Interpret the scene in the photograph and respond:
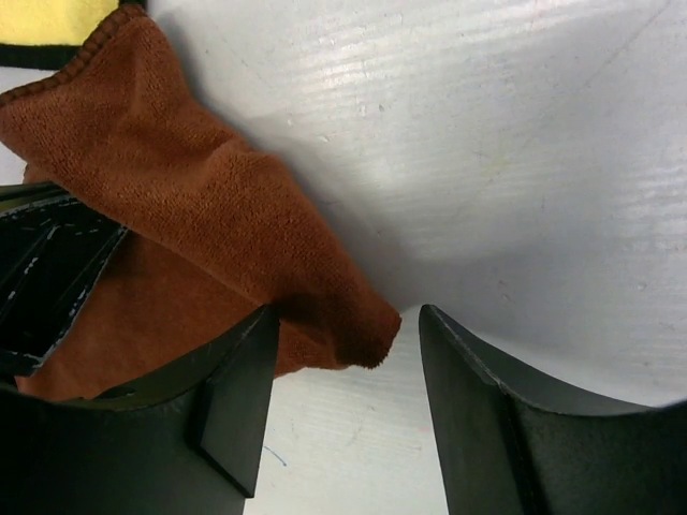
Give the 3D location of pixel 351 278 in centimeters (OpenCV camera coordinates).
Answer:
(0.0, 0.5, 14.5)

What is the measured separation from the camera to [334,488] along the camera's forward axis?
22.4 cm

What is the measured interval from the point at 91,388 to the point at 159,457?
25.3 centimetres

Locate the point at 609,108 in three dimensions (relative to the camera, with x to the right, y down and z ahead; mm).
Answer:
(65, -40, 106)

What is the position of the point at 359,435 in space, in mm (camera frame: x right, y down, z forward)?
(3, 80, 198)

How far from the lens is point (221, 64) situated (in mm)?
150

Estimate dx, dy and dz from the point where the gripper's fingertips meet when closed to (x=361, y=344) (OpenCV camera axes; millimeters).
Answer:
(5, 11, 0)

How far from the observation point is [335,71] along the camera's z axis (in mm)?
133

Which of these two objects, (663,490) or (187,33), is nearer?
(663,490)

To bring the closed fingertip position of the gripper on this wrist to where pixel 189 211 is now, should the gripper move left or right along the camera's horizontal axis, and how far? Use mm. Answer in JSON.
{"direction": "left", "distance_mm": 52}

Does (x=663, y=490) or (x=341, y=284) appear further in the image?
(x=341, y=284)

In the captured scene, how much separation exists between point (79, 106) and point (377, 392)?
0.510ft

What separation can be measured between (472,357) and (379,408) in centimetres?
10.1

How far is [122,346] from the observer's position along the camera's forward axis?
0.766ft

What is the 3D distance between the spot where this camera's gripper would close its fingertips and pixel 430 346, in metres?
0.032

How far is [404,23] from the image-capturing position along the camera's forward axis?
0.390 feet

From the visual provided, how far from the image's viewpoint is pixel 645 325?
12.3cm

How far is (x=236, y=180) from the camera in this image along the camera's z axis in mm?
136

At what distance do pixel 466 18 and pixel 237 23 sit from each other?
77 mm

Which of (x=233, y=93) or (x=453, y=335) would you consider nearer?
(x=453, y=335)

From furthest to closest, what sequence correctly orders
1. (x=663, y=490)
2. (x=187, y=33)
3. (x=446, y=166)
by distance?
(x=187, y=33) → (x=446, y=166) → (x=663, y=490)

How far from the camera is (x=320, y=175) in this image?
0.151m

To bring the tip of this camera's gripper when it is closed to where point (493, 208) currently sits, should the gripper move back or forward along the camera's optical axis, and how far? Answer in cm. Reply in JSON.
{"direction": "back", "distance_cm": 2.0}

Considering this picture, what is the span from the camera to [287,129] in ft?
0.490

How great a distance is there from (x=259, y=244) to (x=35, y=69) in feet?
0.485

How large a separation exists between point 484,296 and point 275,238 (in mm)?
73

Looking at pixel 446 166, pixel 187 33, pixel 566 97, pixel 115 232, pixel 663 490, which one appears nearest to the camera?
pixel 663 490
